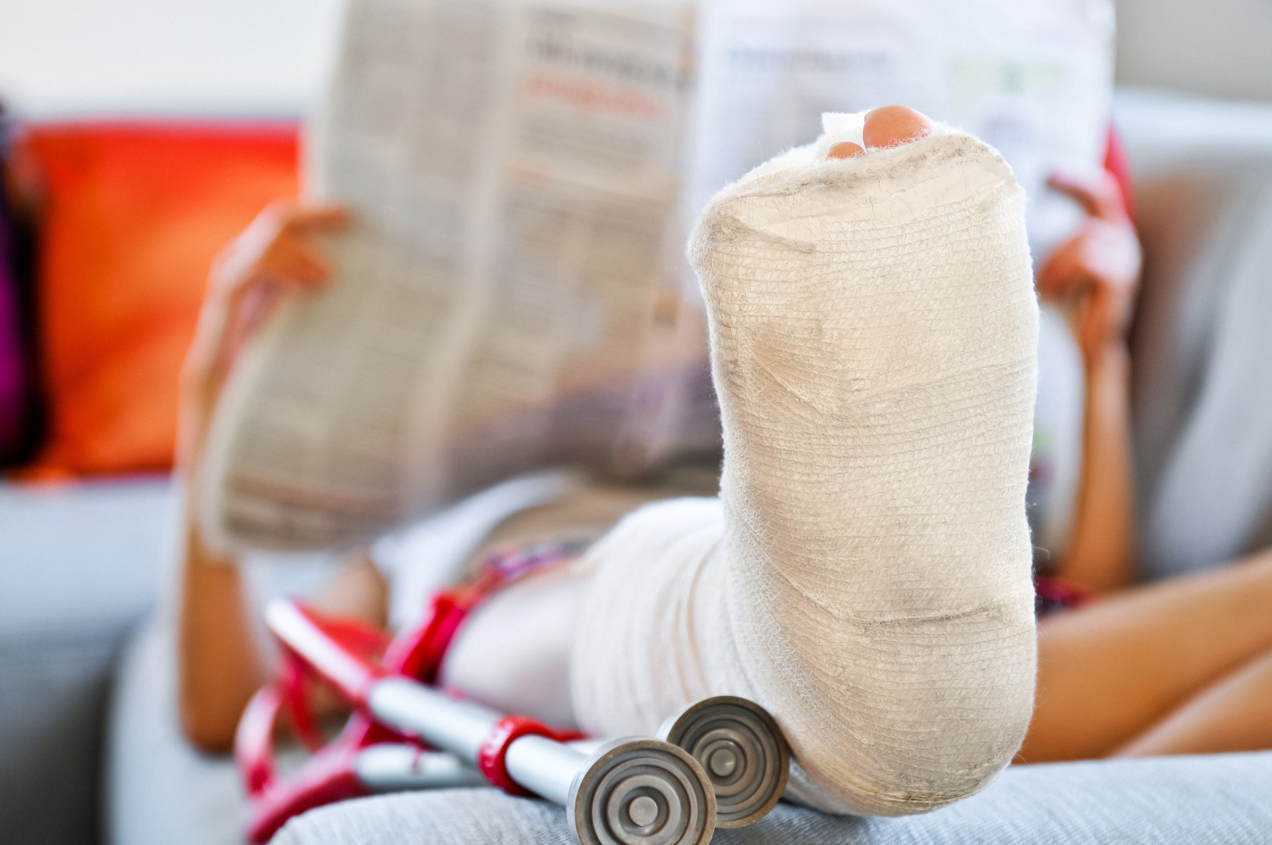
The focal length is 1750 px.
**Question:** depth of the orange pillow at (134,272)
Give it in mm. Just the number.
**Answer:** 1571

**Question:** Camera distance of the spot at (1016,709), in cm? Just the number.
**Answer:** 68.6

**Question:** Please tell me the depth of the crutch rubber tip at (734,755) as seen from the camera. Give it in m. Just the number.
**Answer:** 0.707

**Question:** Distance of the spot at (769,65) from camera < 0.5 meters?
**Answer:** no

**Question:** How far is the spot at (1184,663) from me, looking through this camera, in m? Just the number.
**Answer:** 0.921

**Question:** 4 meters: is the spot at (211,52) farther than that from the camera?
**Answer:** no

